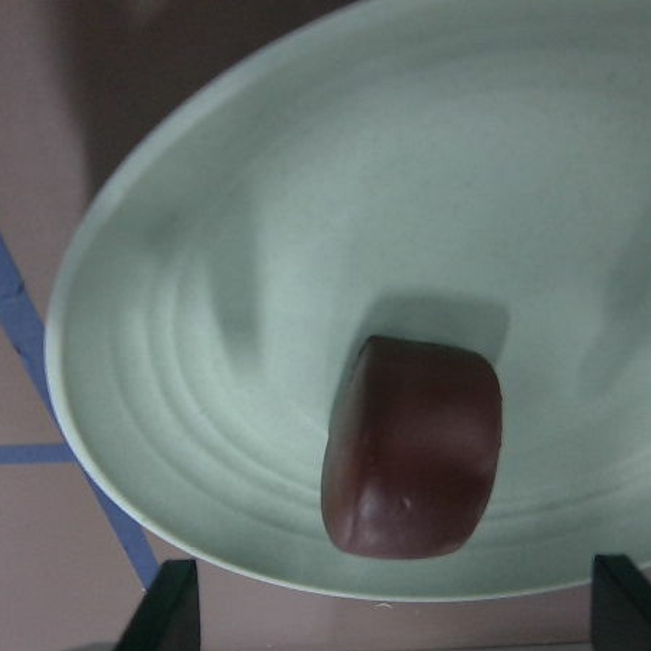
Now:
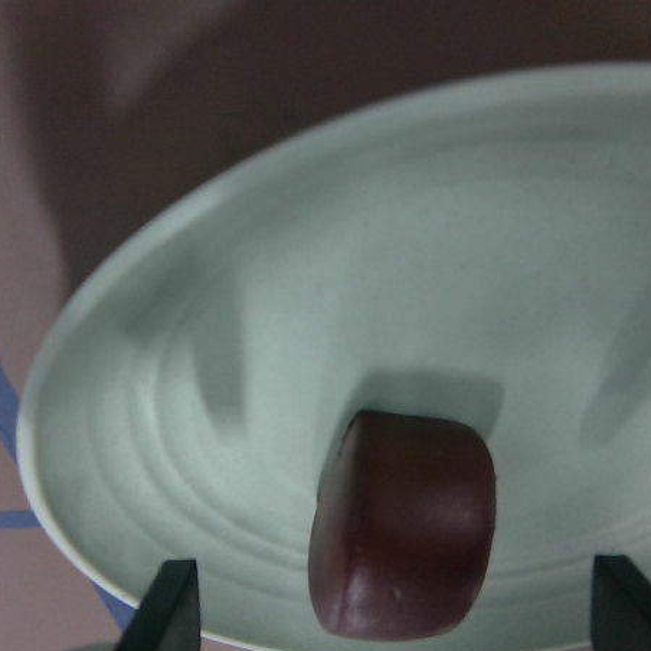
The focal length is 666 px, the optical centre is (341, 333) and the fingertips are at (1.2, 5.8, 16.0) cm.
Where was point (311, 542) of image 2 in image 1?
[324, 468]
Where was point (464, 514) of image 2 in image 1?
[472, 436]
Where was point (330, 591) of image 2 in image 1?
[342, 503]
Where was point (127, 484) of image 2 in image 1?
[147, 410]
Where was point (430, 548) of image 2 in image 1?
[439, 464]
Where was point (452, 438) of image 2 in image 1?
[461, 363]
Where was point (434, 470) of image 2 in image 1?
[443, 390]
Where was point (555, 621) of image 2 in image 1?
[559, 559]
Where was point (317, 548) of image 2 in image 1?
[330, 467]
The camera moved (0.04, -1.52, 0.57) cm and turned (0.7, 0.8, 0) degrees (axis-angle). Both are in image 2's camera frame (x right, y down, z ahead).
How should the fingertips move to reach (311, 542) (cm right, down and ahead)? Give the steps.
Same point in image 1: (324, 468)
Lens distortion: small
Without the rotation = (324, 468) rotated by (-0.7, -0.8, 0) degrees = (315, 477)
Disparity in y = 477 - 542 = -65 px
Pixels from centre = 477 - 333 = 144 px
Depth = (focal length * move down - pixels from centre * move ahead) / disparity = (666 * (-1.52) - 144 * 0.57) / (-65) = (-1012.32 - 82.08) / (-65) = -1094.4 / (-65) = 16.8 cm
Right of the camera = (x - centre x) * depth / focal length = (311 - 341) * 16.8 / 666 = -0.8 cm
Down from the camera = (y - centre y) * depth / focal length = (542 - 333) * 16.8 / 666 = 5.3 cm
Offset = (right, down, depth) - fingertips = (-0.8, 5.3, 16.8) - (1.2, 5.8, 16.0) = (-2.0, -0.5, 0.8) cm
Is that point where the fingertips would close? maybe
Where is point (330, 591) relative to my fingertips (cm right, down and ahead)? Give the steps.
Same point in image 1: (342, 503)
Lens distortion: small
Without the rotation = (342, 503) rotated by (-0.7, -0.8, 0) degrees = (333, 512)
Disparity in y = 512 - 591 = -79 px
Pixels from centre = 512 - 333 = 179 px
Depth = (focal length * move down - pixels from centre * move ahead) / disparity = (666 * (-1.52) - 179 * 0.57) / (-79) = (-1012.32 - 102.03) / (-79) = -1114.35 / (-79) = 14.1 cm
Right of the camera = (x - centre x) * depth / focal length = (330 - 341) * 14.1 / 666 = -0.2 cm
Down from the camera = (y - centre y) * depth / focal length = (591 - 333) * 14.1 / 666 = 5.5 cm
Offset = (right, down, depth) - fingertips = (-0.2, 5.5, 14.1) - (1.2, 5.8, 16.0) = (-1.4, -0.3, -1.9) cm
Is that point where the fingertips would close? yes
